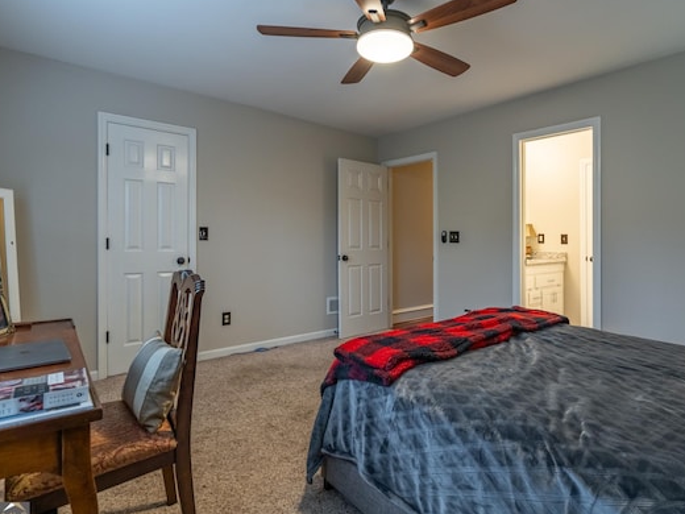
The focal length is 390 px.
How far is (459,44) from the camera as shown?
99.7 inches

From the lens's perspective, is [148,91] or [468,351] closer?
[468,351]

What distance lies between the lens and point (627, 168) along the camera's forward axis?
2852 millimetres

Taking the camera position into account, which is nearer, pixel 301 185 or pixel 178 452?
pixel 178 452

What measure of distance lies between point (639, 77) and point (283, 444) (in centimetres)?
352

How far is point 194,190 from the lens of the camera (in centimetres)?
362

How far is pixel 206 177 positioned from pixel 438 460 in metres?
3.24

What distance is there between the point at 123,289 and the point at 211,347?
0.92 meters

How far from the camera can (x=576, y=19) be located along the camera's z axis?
219 centimetres

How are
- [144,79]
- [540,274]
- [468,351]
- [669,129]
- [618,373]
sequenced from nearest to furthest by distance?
1. [618,373]
2. [468,351]
3. [669,129]
4. [144,79]
5. [540,274]

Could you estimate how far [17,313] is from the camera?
283 centimetres

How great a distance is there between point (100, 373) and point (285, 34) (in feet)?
9.57

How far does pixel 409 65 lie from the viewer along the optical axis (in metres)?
2.86

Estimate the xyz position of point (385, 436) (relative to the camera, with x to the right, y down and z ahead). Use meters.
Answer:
(0.15, 0.63, 1.37)

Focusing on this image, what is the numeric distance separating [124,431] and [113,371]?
2.25 meters

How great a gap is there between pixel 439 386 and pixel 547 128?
2902mm

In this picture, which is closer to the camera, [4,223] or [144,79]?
[4,223]

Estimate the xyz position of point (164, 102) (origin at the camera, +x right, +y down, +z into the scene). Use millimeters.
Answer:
(-1533, -1342, 3459)

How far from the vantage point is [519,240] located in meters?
3.52

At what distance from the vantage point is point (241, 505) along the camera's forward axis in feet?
5.62

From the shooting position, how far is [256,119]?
396 centimetres

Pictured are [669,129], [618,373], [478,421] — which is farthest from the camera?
[669,129]

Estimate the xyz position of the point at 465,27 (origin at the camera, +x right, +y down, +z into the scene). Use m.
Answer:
(0.76, -1.41, 2.31)
